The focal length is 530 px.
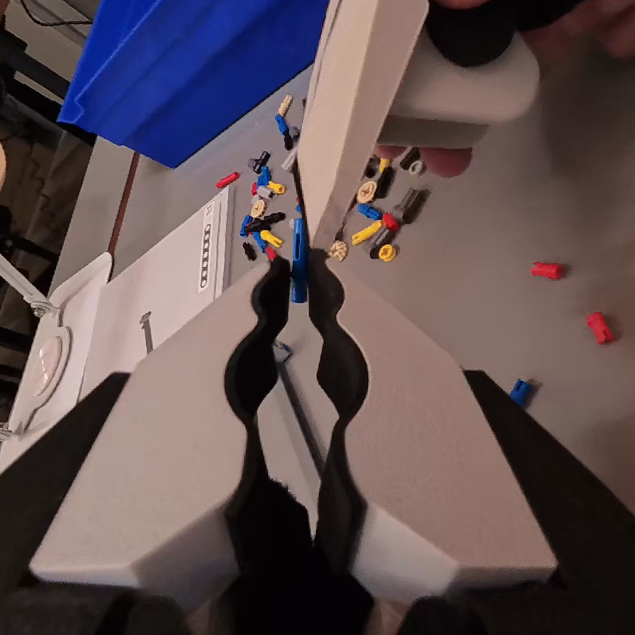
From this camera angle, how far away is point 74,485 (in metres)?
0.07

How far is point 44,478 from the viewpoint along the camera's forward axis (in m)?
0.07

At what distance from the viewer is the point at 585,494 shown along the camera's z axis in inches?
2.96

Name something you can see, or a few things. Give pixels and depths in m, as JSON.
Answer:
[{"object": "blue pin", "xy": [299, 267], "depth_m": 0.143}]

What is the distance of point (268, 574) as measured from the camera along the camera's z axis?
0.654 ft

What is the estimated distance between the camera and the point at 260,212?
1.142ft

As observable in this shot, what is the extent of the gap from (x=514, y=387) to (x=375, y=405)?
0.11 m

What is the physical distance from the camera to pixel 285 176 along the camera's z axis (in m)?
0.35

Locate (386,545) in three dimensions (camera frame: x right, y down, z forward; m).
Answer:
(0.009, 0.029, 0.068)

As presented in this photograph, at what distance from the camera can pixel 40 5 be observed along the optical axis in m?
4.37

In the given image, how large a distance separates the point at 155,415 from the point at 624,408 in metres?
0.14

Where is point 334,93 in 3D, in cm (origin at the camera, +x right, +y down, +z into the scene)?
(0.4, -5.5, 13.2)

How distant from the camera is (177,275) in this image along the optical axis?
0.40 meters
